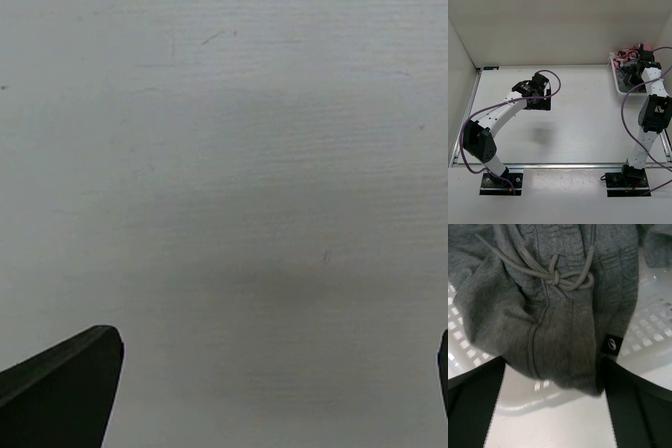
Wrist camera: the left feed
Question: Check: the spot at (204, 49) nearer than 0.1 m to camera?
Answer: No.

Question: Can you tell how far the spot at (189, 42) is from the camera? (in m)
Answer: 0.270

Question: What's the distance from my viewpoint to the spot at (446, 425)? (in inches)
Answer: 12.2

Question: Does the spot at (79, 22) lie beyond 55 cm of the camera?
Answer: No.

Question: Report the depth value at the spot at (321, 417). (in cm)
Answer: 31.9

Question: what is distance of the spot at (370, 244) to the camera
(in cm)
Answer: 28.6

